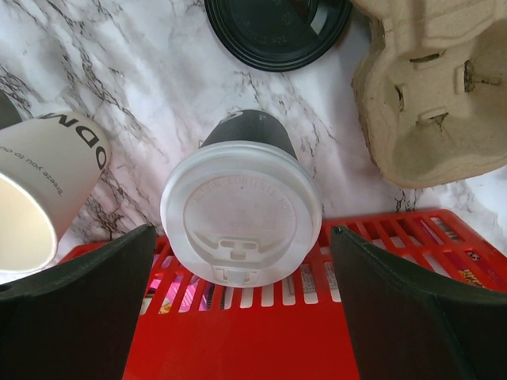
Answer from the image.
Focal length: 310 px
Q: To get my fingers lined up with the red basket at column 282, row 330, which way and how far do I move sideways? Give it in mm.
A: right 23
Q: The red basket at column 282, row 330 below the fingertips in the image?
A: yes
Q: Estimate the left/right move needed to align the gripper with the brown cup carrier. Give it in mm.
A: right 126
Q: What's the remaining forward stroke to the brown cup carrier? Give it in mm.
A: 113
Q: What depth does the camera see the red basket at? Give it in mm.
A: 192
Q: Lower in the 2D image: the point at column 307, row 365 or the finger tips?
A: the point at column 307, row 365
